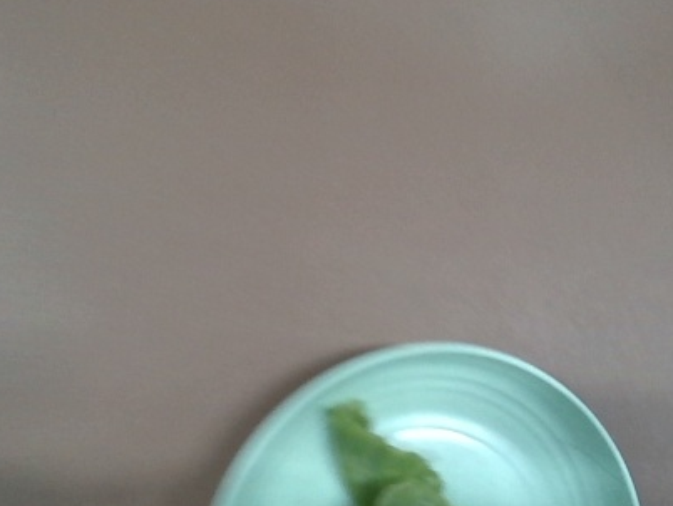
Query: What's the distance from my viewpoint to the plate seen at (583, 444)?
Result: 28.8 cm
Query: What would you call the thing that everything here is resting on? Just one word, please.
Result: Surface
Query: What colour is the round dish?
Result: Pale mint green
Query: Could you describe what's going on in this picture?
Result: A pale green round dish sits at the bottom of the view, partly cut off by the edge, on a plain brownish surface. A blurry, ruffled green item that looks leafy rests in it. The rest of the surface in view is empty.
